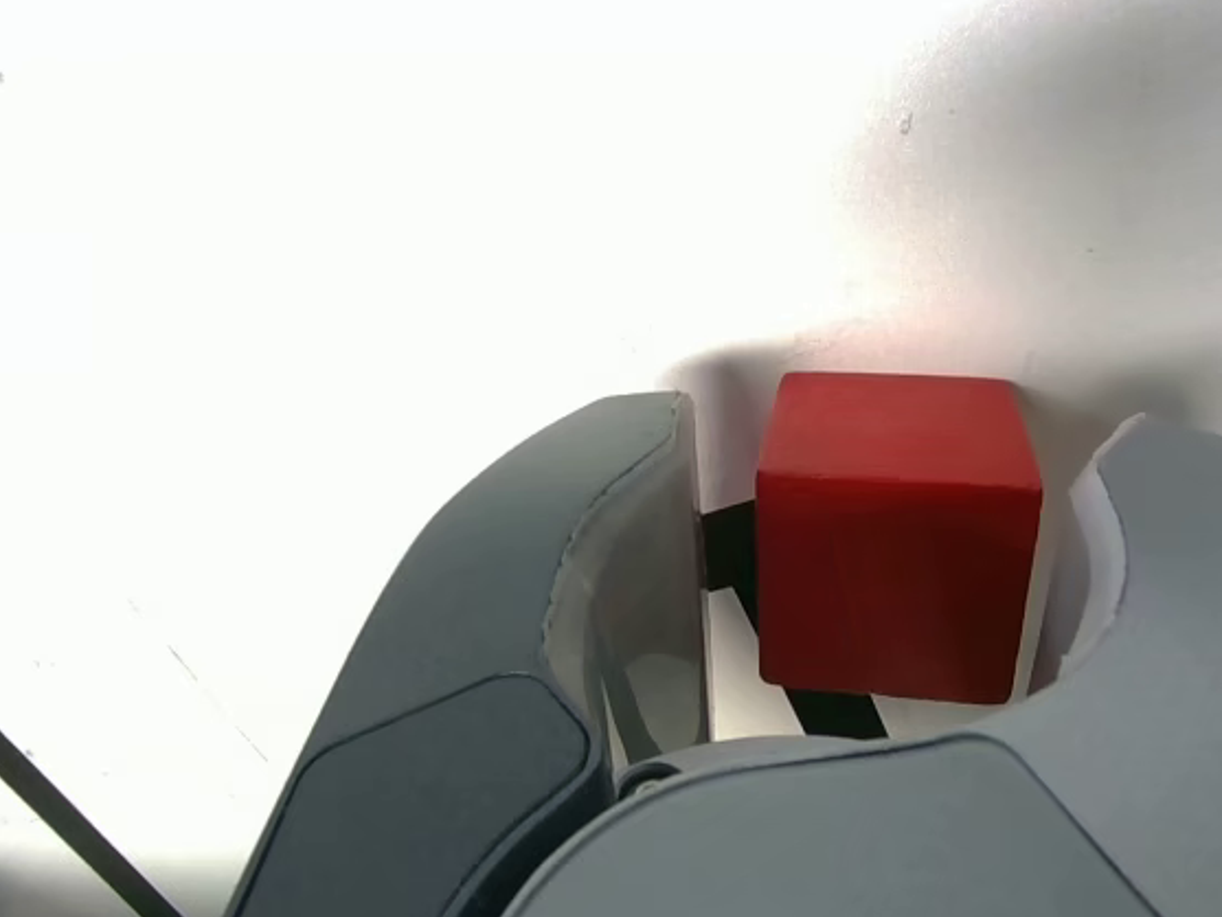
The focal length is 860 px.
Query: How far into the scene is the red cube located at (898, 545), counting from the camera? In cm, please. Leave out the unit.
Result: 12.2
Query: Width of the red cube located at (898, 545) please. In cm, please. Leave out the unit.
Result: 4.0
